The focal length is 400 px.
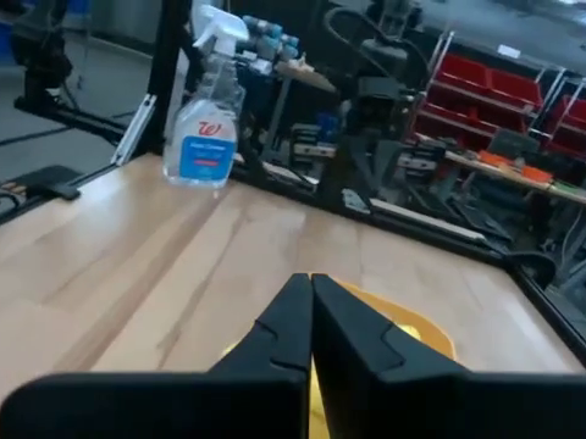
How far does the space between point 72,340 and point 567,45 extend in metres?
5.21

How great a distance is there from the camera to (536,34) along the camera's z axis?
4145 millimetres

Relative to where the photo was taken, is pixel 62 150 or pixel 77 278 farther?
pixel 62 150

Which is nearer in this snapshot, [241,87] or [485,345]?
[485,345]

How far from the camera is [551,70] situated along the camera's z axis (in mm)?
4045

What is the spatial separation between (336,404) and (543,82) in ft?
16.08

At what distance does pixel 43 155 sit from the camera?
2.50 m

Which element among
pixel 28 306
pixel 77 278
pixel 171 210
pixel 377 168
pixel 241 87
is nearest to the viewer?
pixel 28 306

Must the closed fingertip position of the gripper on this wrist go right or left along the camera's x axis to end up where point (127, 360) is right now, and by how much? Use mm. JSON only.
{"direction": "left", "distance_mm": 136}

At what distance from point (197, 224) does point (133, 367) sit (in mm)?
265

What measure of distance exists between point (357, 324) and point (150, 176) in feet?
2.04

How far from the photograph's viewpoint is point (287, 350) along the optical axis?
6.4 cm

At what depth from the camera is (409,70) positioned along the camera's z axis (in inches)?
18.60

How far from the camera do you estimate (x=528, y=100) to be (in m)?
3.91

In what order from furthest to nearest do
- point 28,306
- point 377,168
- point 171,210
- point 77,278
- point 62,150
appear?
1. point 62,150
2. point 171,210
3. point 377,168
4. point 77,278
5. point 28,306

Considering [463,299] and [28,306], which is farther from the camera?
[463,299]

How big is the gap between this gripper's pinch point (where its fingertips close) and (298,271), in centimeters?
40.9

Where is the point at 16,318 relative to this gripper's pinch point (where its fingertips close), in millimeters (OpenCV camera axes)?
(-228, 61, 195)

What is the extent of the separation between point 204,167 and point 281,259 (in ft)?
0.72

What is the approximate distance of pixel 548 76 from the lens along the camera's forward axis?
4.04 m

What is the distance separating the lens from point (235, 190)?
69.5cm

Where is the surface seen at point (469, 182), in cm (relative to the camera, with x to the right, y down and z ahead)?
(149.7, -31.7, 343.0)

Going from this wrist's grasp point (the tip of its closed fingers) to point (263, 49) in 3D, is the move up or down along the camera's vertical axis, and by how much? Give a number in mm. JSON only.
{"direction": "up", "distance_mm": 291}

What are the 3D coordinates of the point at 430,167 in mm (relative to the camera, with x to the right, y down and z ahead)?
(167, -63, 491)

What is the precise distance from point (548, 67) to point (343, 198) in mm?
4377

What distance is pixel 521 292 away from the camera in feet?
2.25

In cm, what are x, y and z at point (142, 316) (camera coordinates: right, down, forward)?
(-13.8, 8.8, 35.2)
